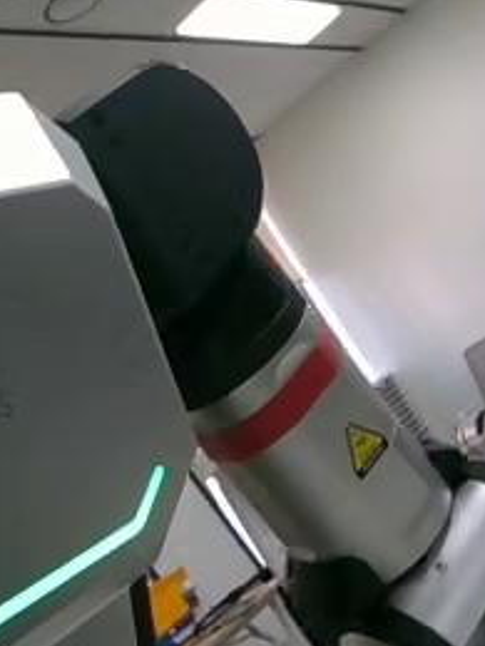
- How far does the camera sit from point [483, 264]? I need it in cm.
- Relative to the camera, point [483, 264] sits at a depth of 496.4 centimeters.
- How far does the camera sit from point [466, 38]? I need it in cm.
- Relative to the camera, point [466, 38] sits at a depth of 480.0 centimeters.
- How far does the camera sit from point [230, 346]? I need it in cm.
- Relative to the camera, point [230, 346] sits at a depth of 43.0 centimeters.
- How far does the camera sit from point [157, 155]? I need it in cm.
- Relative to the camera, point [157, 155] sits at a depth of 41.2 centimeters.
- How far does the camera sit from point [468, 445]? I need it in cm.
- Relative to the camera, point [468, 445] sits at a depth of 290.8 centimeters.
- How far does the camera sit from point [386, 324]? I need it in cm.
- Relative to the camera, point [386, 324] sits at a depth of 533.8 centimeters.
